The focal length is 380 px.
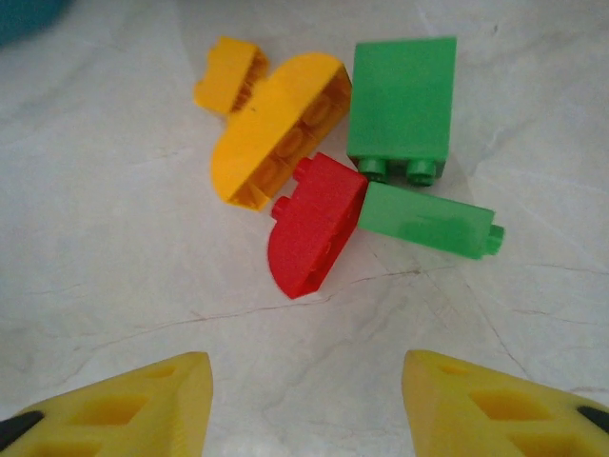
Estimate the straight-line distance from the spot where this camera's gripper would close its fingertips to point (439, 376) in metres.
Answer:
0.033

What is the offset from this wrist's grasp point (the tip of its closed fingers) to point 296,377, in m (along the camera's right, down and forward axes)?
(-0.003, 0.026, 0.062)

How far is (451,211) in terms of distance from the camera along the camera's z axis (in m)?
0.112

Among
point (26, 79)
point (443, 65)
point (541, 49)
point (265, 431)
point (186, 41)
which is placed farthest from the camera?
point (26, 79)

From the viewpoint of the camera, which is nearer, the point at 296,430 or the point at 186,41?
the point at 296,430

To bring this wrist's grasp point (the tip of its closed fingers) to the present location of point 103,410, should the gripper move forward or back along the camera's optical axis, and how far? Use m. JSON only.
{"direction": "back", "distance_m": 0.023}

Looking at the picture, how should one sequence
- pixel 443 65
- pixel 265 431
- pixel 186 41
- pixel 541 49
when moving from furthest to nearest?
1. pixel 186 41
2. pixel 265 431
3. pixel 541 49
4. pixel 443 65

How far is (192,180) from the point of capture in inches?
6.93

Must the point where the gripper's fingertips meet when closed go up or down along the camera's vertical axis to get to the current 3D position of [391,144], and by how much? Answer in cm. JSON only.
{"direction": "up", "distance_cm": 6.2}

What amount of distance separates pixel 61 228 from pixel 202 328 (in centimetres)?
9.9

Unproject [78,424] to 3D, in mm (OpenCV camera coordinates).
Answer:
(-37, 32, 61)

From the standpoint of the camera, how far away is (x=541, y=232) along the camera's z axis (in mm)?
132

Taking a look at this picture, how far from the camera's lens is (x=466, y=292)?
0.452ft

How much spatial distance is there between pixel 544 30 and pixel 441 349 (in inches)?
4.85

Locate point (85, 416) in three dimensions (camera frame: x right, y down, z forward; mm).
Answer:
(-38, 33, 65)

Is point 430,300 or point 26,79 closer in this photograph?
point 430,300

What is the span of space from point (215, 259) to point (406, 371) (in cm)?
10.4

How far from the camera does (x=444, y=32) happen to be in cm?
14.6

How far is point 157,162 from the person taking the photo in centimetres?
18.3

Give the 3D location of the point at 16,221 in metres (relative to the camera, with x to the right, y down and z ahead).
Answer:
(-0.160, -0.005, 0.209)

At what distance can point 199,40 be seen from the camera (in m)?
0.180

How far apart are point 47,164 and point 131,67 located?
0.073 metres

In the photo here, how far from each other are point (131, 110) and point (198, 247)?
8.1 centimetres

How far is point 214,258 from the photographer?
6.69 inches

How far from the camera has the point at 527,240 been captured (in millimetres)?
133

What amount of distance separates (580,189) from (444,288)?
5.8 cm

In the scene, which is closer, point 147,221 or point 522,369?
point 522,369
